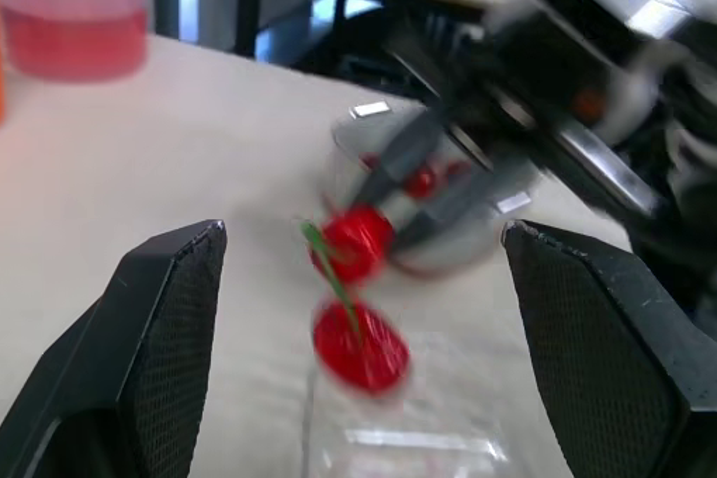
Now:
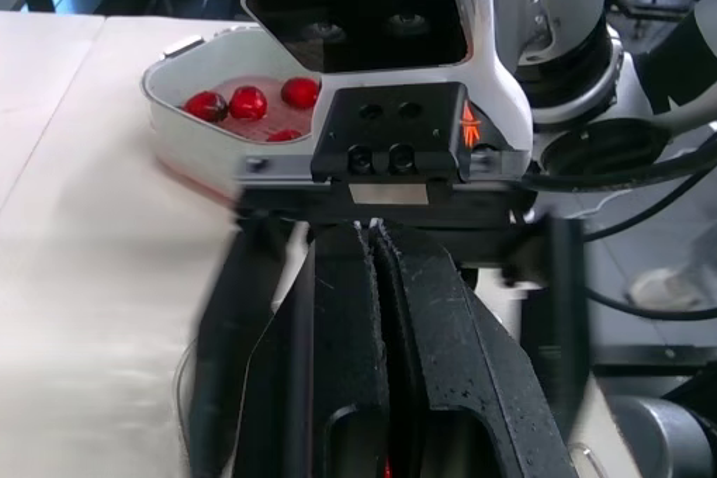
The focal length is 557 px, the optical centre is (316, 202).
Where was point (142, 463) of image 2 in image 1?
[258, 436]
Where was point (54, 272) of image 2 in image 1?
hidden
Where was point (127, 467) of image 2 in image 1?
[245, 434]
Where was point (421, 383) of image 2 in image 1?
on the gripper
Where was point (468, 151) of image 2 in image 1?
moved
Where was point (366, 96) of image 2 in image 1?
moved
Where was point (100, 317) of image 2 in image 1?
[250, 309]
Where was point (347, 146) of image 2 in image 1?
moved
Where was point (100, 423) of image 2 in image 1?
[231, 392]
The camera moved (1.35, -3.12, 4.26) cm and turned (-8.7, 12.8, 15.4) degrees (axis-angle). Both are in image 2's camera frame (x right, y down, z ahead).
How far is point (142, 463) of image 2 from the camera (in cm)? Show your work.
Same point in image 1: (258, 436)
Lens distortion: small
Without the rotation = (258, 436) rotated by (8.7, -12.8, -15.4) degrees = (189, 372)
Shift in y = 372 − 463 = -91 px
Pixels from centre = 372 − 202 = 170 px
Depth = (focal length × move down − pixels from centre × move ahead) / shift = (557 × (-3.12) − 170 × 4.26) / (-91) = (-1737.84 − 724.2) / (-91) = -2462.04 / (-91) = 27.1 cm
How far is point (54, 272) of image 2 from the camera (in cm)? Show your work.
Same point in image 1: hidden, so can't triangulate
Depth by eye ≈ 35.8 cm
